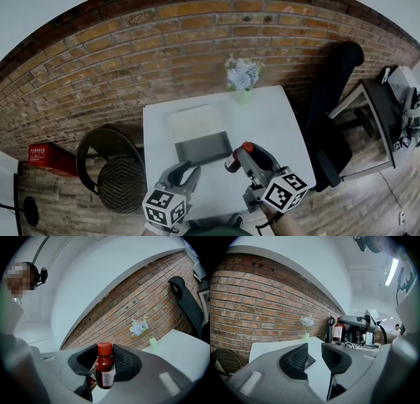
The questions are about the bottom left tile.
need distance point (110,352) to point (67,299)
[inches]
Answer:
~36.6 inches
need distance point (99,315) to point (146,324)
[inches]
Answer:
~18.7 inches
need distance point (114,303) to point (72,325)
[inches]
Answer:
~25.0 inches
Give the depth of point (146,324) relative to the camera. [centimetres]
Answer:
Close to 28.4 centimetres.
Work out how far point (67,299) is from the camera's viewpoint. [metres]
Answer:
That's 0.652 metres.
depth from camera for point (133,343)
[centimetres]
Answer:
The depth is 44.2 centimetres.
